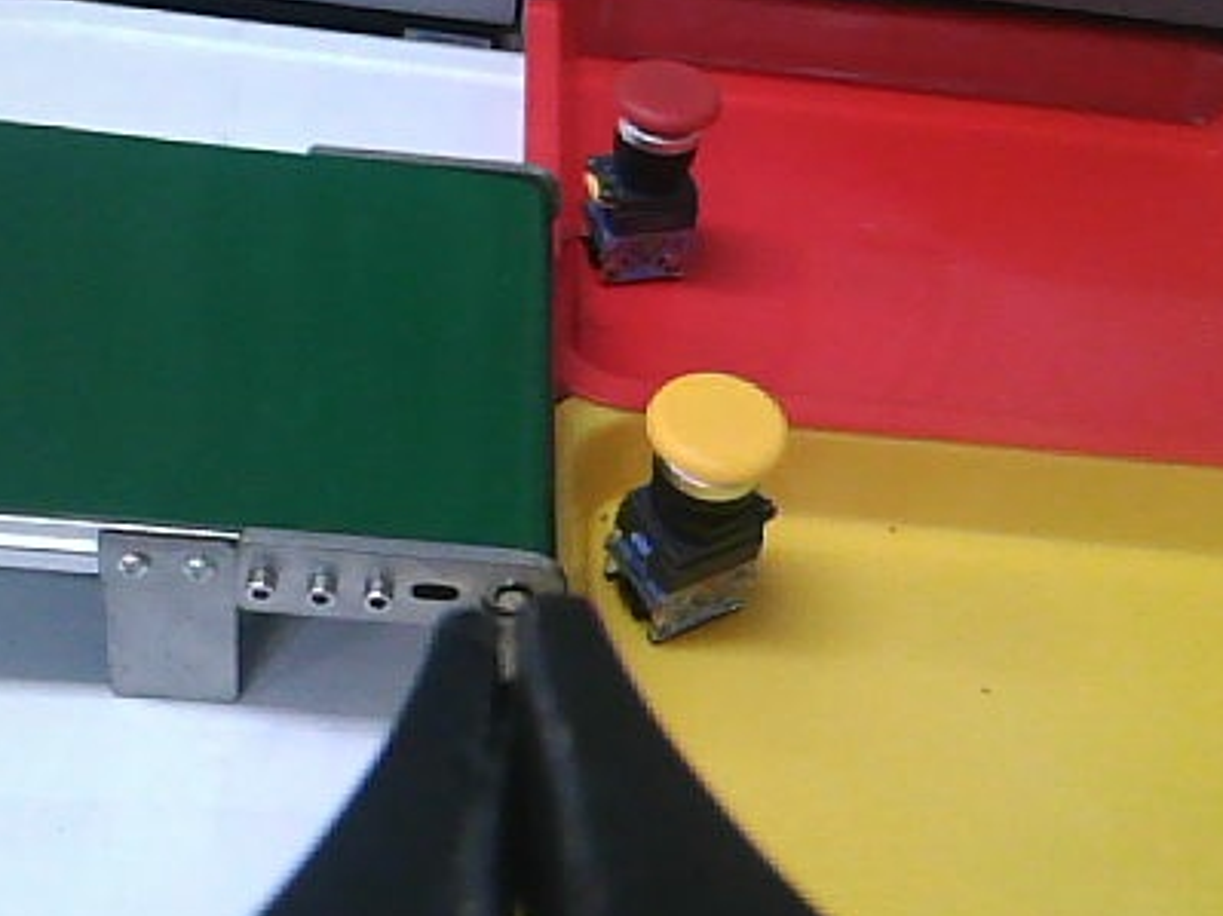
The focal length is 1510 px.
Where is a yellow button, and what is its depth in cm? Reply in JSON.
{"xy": [715, 430], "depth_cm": 39.3}
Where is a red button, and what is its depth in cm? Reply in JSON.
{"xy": [669, 99], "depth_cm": 49.9}
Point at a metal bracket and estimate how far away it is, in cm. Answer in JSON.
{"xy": [179, 589], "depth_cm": 37.0}
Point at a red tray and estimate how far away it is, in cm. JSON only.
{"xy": [988, 225], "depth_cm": 58.7}
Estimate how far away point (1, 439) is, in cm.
37.4
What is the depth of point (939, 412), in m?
0.47
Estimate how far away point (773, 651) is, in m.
0.43
